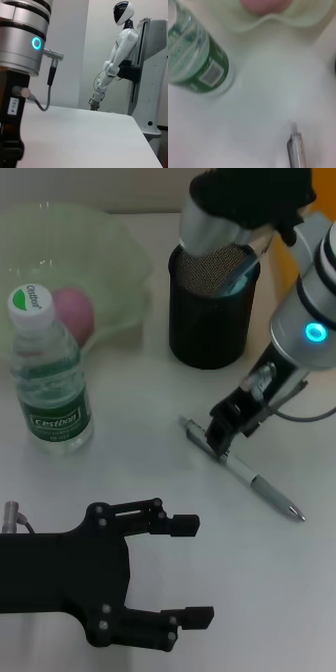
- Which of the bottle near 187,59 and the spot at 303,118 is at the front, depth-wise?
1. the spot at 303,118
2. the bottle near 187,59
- 2
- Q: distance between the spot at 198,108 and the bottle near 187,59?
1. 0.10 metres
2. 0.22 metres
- 1
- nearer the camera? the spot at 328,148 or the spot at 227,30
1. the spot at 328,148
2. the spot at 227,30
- 1
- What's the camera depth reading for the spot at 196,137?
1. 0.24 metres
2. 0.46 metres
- 1
